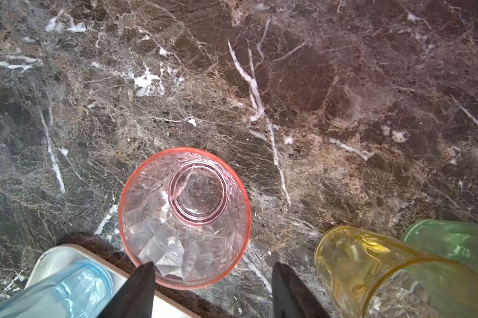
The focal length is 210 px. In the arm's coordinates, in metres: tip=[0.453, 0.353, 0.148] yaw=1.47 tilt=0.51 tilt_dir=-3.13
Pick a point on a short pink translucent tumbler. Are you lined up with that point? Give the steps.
Short pink translucent tumbler: at (183, 211)
Where the gripper would land: (217, 211)
Gap right in the image ~ -0.034 m
Gap up in the image ~ 0.001 m
Image right, in the arm's axes = (cos(yaw), sin(yaw)) = (cos(1.47), sin(1.47)) = (0.101, 0.995)
Image up, in the arm's axes = (-sin(yaw), cos(yaw)) = (-0.995, 0.101)
Move = gap right * image right + gap up * image up = -0.034 * (0.101, 0.995) + 0.001 * (-0.995, 0.101) = (-0.004, -0.034) m
Target = tip + move = (0.453, 0.353) + (-0.004, -0.034) = (0.449, 0.319) m
Distance to move = sqrt((-0.004)**2 + (-0.034)**2) = 0.034 m
Lined up (within 0.02 m)? 0.034 >= 0.02, so no
